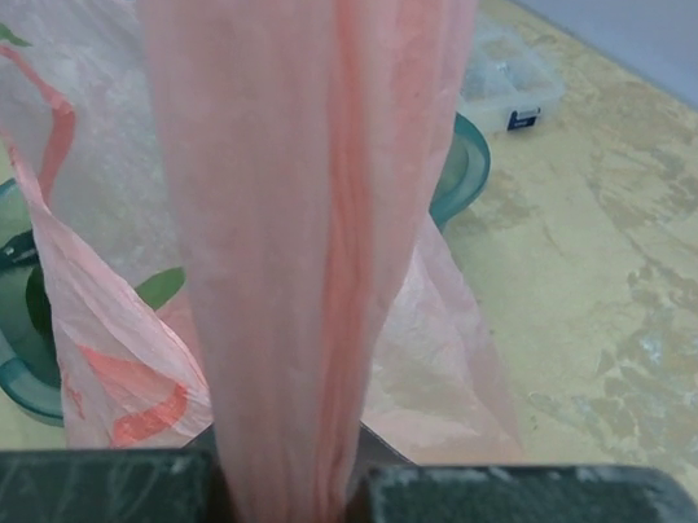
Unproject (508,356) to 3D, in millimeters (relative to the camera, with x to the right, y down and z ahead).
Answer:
(108, 65, 394)

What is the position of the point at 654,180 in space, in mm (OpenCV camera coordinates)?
(264, -70, 513)

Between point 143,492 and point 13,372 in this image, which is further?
point 13,372

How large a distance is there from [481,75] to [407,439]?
1.584 feet

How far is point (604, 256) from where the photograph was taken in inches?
17.87

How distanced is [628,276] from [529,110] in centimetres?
19.8

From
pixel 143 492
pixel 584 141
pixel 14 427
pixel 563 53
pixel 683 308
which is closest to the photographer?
pixel 143 492

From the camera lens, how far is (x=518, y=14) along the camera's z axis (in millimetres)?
745

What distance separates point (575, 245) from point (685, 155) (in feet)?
0.537

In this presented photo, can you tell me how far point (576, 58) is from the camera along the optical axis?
2.163ft

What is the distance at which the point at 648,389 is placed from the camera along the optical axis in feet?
1.232

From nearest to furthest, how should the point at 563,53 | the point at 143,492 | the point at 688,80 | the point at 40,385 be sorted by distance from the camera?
the point at 143,492, the point at 40,385, the point at 688,80, the point at 563,53

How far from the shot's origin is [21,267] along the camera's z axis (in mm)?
396

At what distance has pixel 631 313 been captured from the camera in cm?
41.6

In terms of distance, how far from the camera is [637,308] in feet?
1.375

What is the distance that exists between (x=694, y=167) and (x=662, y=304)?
0.173 m

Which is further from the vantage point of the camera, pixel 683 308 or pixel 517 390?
pixel 683 308

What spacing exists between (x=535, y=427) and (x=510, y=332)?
0.073 metres

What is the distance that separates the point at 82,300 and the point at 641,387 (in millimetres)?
352

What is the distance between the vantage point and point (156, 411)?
15.0 centimetres

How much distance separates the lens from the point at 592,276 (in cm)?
44.1

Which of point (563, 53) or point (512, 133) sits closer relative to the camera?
point (512, 133)

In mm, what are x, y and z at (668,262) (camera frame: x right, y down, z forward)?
(242, 1, 448)
